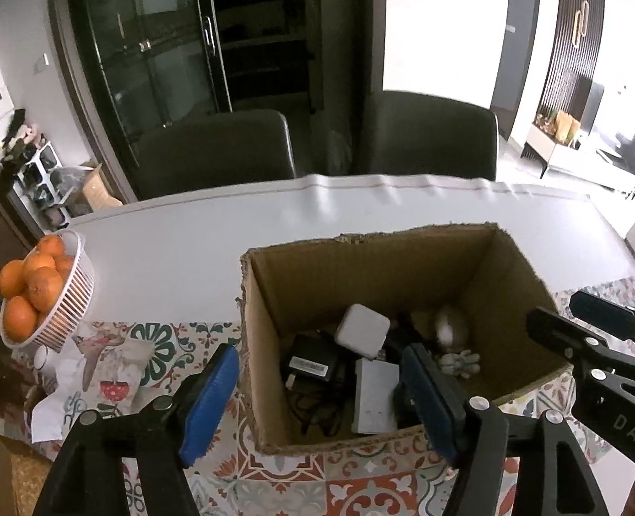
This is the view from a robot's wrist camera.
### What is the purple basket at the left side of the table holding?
The basket is white, not purple; it holds orange fruit

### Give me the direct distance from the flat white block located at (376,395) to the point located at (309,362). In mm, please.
72

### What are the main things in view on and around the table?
Cardboard box, adapters, fruit basket, patterned cloth, dark chairs, gripper arms

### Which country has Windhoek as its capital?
Namibia

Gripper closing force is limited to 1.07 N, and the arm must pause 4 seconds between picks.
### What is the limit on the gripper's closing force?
1.07 N

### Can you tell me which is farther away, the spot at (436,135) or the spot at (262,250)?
spot at (436,135)

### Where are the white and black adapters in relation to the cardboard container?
The adapters are inside the open cardboard box.

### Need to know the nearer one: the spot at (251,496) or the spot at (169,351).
spot at (251,496)

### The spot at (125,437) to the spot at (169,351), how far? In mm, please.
296

